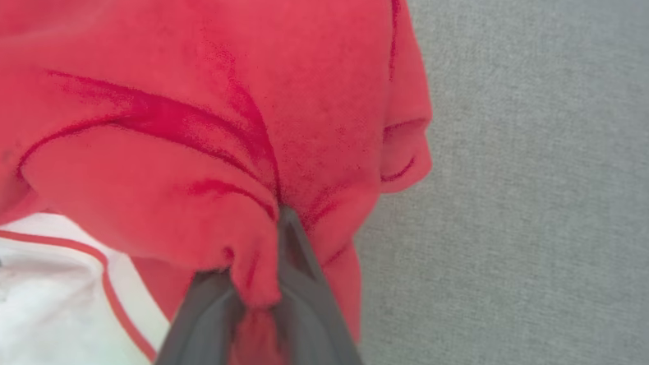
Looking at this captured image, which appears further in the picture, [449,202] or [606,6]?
[606,6]

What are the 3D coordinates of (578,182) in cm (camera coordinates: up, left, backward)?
(0.0, -12.1, -20.4)

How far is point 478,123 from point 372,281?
9.5 centimetres

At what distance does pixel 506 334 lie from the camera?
184 mm

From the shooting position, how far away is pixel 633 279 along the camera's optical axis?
0.638ft

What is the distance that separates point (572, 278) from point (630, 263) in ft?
0.096

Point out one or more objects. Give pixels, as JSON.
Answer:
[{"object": "bunched red garment", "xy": [159, 112]}, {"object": "white sleeve", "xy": [29, 343]}]

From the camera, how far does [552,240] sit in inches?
7.70

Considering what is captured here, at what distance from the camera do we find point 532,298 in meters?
0.189

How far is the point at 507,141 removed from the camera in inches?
8.15

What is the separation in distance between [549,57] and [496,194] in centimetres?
8.3

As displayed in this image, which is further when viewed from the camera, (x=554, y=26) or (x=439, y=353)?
(x=554, y=26)

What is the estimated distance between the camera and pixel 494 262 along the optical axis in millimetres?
191

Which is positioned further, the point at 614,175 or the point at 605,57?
the point at 605,57

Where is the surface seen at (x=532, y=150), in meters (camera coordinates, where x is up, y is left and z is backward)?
(0.016, -0.100, -0.207)

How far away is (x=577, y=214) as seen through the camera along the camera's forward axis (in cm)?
20.0

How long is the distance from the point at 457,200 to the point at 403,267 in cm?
4.2

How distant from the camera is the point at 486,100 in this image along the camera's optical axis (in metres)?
0.212
